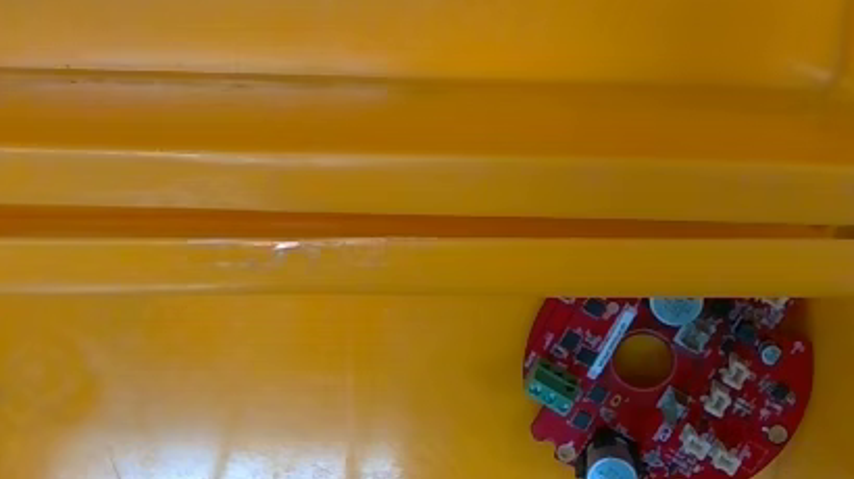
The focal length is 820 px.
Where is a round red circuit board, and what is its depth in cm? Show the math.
Position in the image: (721, 398)
Endpoints: (542, 399), (807, 399)
Apparent size = 807 − 542 = 265 px
Physical size ≈ 8.5 cm
Distance = focal length × physical size / apparent size = 820 × 8.5 / 265 = 26.3 cm
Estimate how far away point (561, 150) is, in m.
0.194
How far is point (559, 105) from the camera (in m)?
0.235
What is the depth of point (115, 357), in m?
0.272
